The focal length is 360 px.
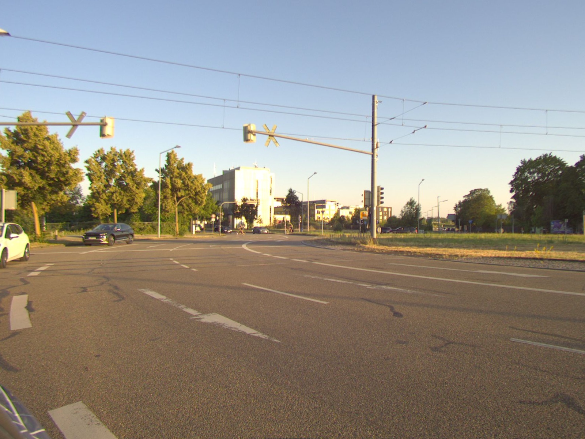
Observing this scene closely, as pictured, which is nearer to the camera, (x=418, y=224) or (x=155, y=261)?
(x=155, y=261)

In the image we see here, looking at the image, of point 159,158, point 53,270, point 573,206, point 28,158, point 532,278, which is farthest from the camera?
point 573,206

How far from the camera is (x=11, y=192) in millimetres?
21851

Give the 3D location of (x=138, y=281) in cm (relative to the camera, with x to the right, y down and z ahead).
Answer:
(-392, 152, 933)

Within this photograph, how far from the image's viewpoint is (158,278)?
9.96m

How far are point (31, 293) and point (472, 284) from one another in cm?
976

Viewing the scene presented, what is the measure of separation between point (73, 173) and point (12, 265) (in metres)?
14.9

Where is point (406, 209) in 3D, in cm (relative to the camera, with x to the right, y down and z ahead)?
(2456, -220, 7785)

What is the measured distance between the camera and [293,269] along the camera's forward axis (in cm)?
1134

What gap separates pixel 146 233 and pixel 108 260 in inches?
1600

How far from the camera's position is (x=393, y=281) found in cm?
912

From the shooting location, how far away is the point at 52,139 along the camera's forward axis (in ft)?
90.7

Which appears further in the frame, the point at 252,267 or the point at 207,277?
the point at 252,267

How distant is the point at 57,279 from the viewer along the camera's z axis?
32.6 feet

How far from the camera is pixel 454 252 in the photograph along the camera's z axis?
1662 centimetres

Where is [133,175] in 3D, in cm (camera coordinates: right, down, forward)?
(-1615, -437, 3727)

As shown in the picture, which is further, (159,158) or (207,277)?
(159,158)

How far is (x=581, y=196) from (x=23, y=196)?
87986 mm

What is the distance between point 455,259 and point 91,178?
33.2 meters

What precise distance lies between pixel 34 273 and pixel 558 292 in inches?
541

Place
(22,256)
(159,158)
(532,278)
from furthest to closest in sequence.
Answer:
1. (159,158)
2. (22,256)
3. (532,278)

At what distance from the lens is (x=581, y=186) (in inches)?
2732

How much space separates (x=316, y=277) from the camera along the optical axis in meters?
9.87
